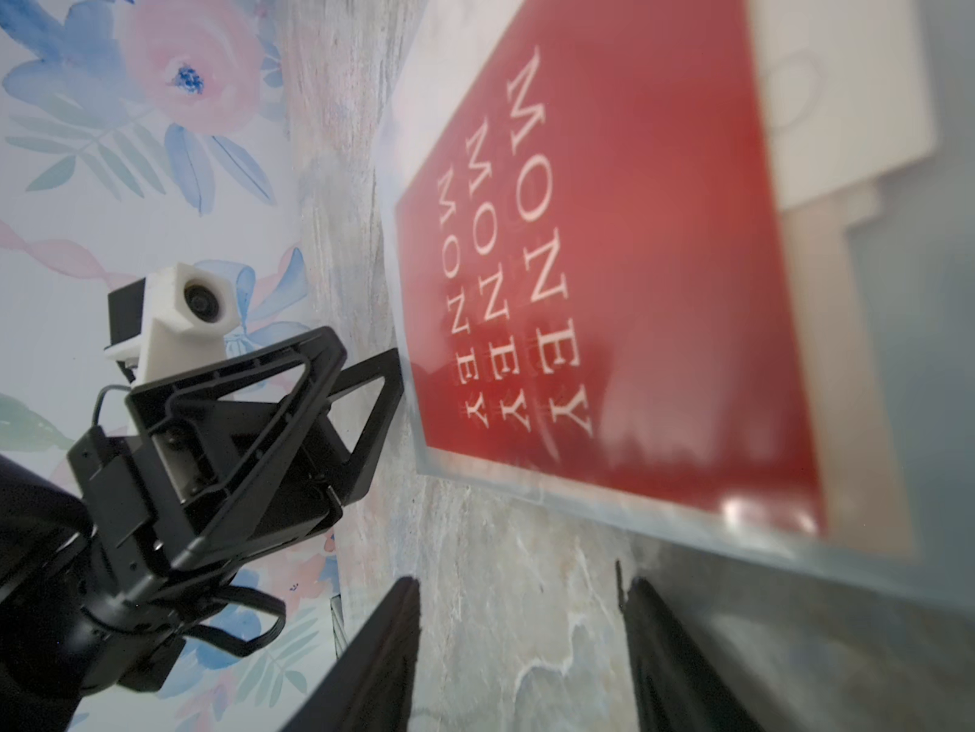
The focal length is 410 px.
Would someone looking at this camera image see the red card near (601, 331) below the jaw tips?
No.

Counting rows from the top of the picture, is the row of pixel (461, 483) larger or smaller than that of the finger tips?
Smaller.

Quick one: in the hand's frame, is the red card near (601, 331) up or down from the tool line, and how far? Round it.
Up: 0.06 m.

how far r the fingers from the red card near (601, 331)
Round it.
0.06 m.

